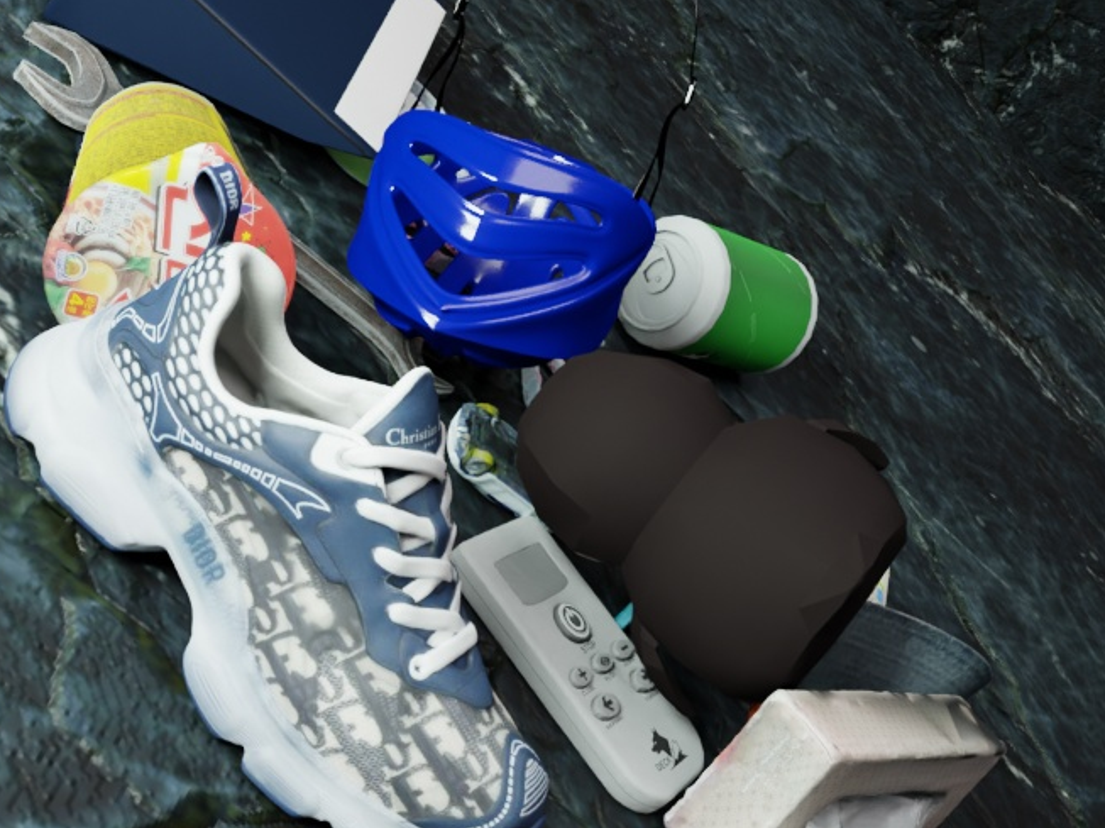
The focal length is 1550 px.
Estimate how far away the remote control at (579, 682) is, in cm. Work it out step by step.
Edge pixels: (483, 531), (676, 795)
True span parallel to the image plane ≈ 15.4 cm
Span in the image = √((676 − 483)² + (795 − 531)²) = 327 px
Distance = focal length × true span / span in the image = 1550 × 15.4 / 327 = 73.0 cm
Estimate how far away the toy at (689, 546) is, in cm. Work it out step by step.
Edge pixels: (537, 395), (860, 610)
True span parallel to the image plane ≈ 18.2 cm
Span in the image = √((860 − 537)² + (610 − 395)²) = 388 px
Distance = focal length × true span / span in the image = 1550 × 18.2 / 388 = 72.7 cm
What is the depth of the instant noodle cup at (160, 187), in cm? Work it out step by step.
Edge pixels: (41, 259), (295, 258)
True span parallel to the image plane ≈ 11.0 cm
Span in the image = √((295 − 41)² + (259 − 258)²) = 254 px
Distance = focal length × true span / span in the image = 1550 × 11.0 / 254 = 67.1 cm
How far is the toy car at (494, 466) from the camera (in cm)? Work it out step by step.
Edge pixels: (488, 403), (515, 516)
True span parallel to the image plane ≈ 5.9 cm
Span in the image = √((515 − 488)² + (516 − 403)²) = 116 px
Distance = focal length × true span / span in the image = 1550 × 5.9 / 116 = 78.8 cm
